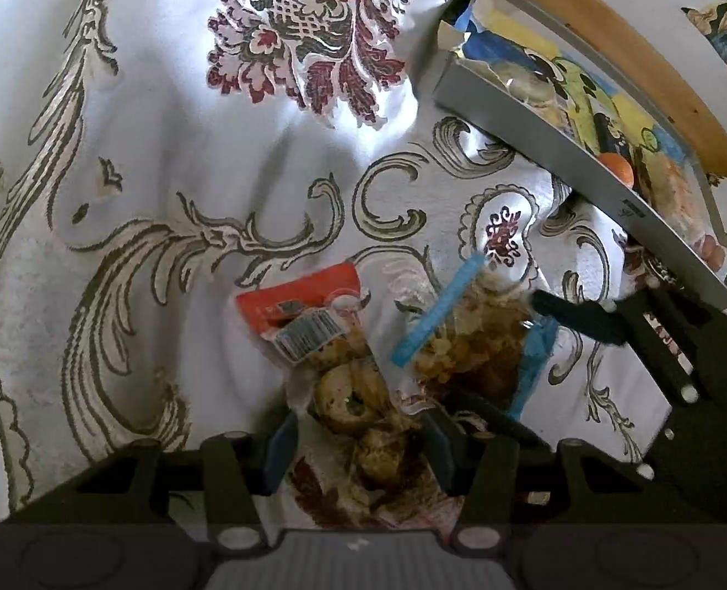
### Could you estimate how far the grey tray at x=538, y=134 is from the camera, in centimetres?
24 centimetres

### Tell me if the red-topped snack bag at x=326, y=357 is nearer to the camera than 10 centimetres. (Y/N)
N

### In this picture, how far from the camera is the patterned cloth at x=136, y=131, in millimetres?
118 millimetres

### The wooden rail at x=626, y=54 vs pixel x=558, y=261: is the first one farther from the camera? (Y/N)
Y

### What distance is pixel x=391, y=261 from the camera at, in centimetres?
20 centimetres

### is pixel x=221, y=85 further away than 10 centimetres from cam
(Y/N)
Y

